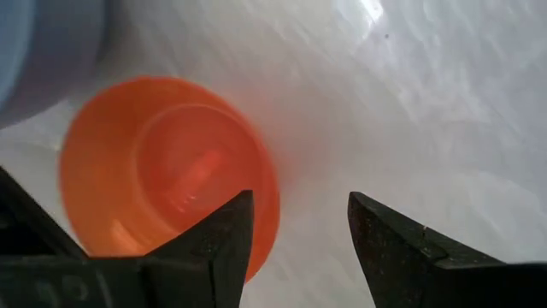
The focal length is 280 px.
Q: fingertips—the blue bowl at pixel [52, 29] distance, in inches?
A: About 4.8 in.
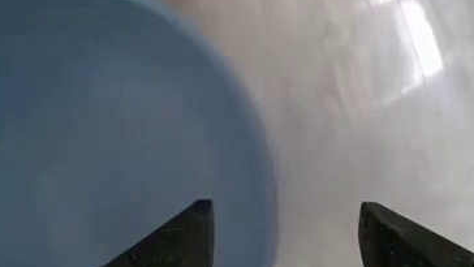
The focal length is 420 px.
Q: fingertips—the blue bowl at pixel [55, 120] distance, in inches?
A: About 5.1 in.
